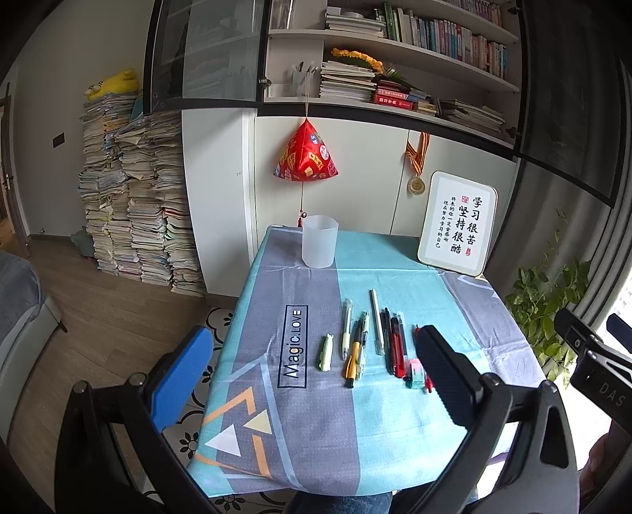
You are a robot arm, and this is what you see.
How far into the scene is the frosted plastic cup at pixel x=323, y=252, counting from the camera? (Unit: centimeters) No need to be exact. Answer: 51 centimeters
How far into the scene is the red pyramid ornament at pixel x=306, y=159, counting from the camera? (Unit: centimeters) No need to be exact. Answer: 63 centimeters
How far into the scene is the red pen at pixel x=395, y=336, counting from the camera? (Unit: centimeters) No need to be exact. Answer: 37 centimeters
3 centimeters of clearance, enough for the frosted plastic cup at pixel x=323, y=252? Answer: nope
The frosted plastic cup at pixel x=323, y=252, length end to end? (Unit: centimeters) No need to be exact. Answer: 12 centimeters
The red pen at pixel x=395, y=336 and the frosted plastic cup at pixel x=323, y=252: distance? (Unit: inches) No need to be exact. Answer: 9 inches
